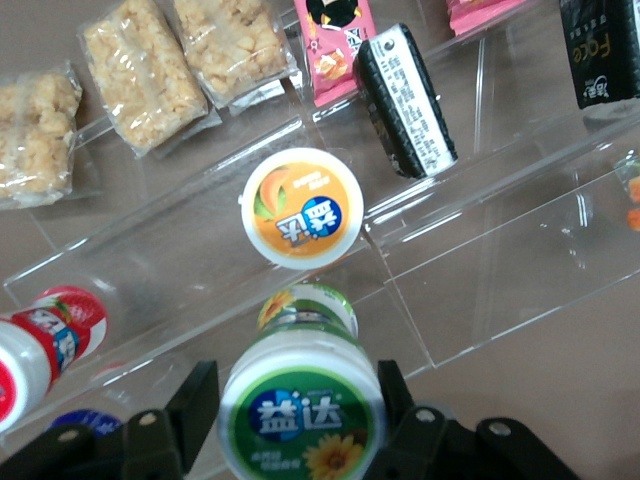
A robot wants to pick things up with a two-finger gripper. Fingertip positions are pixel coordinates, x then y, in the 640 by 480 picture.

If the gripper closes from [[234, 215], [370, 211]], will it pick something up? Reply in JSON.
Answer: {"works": true}

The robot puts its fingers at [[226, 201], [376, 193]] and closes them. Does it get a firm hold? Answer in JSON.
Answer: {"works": true}

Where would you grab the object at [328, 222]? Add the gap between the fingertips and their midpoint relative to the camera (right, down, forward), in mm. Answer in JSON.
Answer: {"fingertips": [[230, 180], [375, 232]], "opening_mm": 80, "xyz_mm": [-10, -18, 200]}

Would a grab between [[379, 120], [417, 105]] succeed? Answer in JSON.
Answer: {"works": false, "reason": "too_narrow"}

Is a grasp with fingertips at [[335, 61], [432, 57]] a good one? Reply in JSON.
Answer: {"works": true}

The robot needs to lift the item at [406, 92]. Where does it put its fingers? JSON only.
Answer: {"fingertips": [[355, 131], [441, 95]]}

